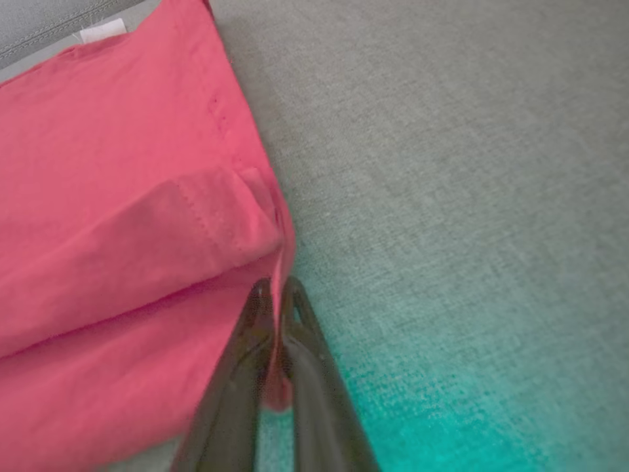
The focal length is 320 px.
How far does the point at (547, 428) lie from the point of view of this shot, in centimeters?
8.4 centimeters.

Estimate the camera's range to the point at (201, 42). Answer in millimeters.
148 millimeters.

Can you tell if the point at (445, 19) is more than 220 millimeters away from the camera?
Nope.

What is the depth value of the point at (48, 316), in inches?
3.4 inches.

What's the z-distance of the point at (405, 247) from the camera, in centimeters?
10.8 centimeters.

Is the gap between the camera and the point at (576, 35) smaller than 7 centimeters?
Nope.

